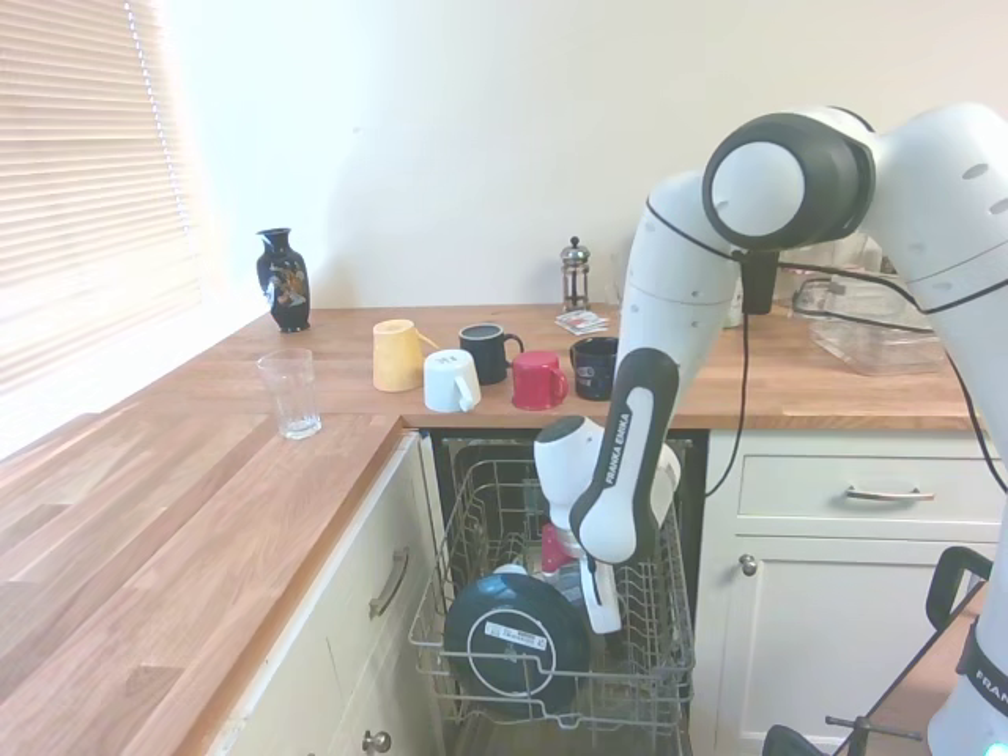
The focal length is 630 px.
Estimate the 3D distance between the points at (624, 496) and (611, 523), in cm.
3.4
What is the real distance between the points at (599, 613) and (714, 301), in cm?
41.2
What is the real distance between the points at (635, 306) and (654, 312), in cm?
2.3
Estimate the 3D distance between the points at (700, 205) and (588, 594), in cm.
47.7
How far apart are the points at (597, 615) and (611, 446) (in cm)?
25.6
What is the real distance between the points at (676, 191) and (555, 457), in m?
0.344
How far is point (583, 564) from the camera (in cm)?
81.1
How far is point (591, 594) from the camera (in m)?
0.775
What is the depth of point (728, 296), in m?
0.620
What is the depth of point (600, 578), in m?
0.779
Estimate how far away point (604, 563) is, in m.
0.803
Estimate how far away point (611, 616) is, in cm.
77.8
